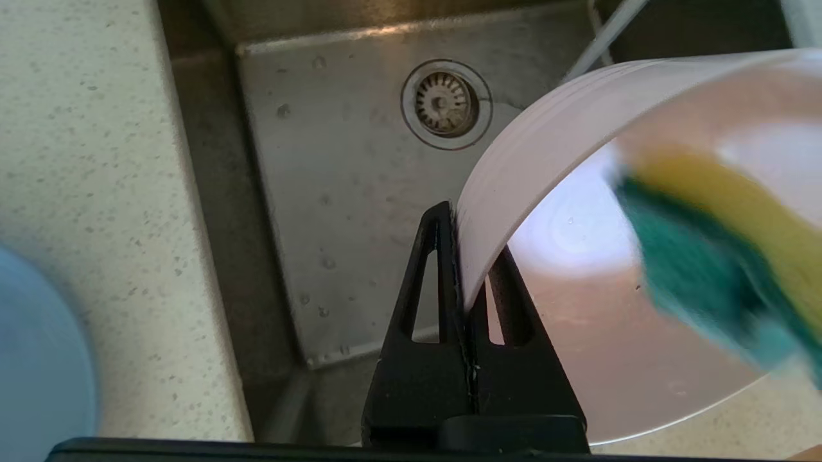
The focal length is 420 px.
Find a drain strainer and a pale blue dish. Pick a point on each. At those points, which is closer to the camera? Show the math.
Drain strainer: pixel (446, 95), depth ≈ 52.3 cm
Pale blue dish: pixel (49, 412), depth ≈ 21.2 cm
Compare the depths: 21.2 < 52.3
Closer: pale blue dish
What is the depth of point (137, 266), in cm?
24.6
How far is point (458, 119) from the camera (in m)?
0.52
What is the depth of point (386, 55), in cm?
51.6
